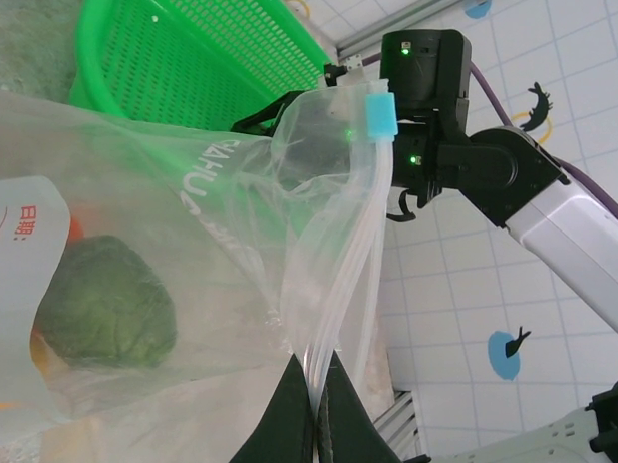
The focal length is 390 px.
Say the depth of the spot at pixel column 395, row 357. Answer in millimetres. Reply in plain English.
From the viewpoint of this photo, the spot at pixel column 395, row 357 is 795 mm away.

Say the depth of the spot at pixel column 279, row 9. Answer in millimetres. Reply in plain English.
From the viewpoint of this photo, the spot at pixel column 279, row 9 is 447 mm away.

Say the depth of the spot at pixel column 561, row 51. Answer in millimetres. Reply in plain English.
From the viewpoint of this photo, the spot at pixel column 561, row 51 is 653 mm away.

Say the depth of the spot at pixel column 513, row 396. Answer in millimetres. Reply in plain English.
From the viewpoint of this photo, the spot at pixel column 513, row 396 is 678 mm away.

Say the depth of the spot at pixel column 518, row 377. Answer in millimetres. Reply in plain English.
From the viewpoint of this photo, the spot at pixel column 518, row 377 is 675 mm away.

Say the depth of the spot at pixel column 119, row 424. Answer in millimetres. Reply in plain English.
From the viewpoint of this photo, the spot at pixel column 119, row 424 is 307 mm away.

